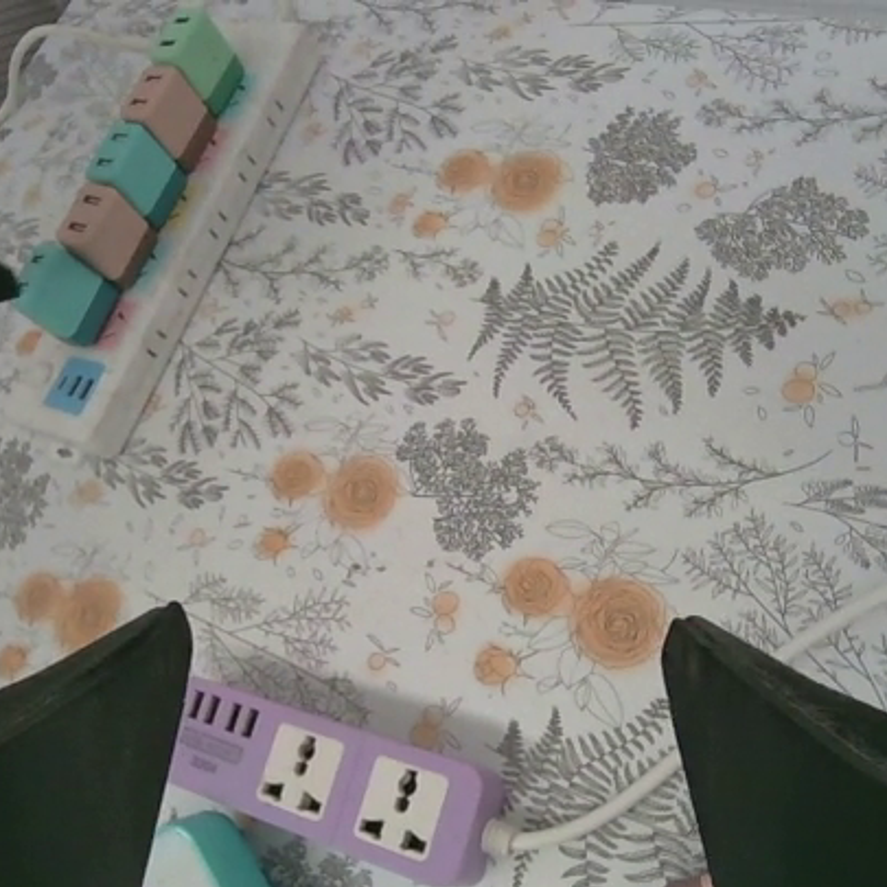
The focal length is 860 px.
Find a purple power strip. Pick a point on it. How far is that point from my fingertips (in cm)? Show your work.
Where the fingertips would meet: pixel (425, 633), depth ≈ 14.9 cm
Purple power strip: pixel (347, 785), depth ≈ 35.7 cm
Forward = object depth - fingertip depth = 35.7 - 14.9 = 20.8 cm
Right of the fingertips ≈ -3.5 cm
Down from the fingertips ≈ 9.0 cm
Total distance = √(forward² + right² + down²) = √(20.8² + (-3.5)² + 9.0²) = 22.9 cm
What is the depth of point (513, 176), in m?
0.476
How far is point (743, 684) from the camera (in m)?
0.111
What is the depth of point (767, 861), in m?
0.103
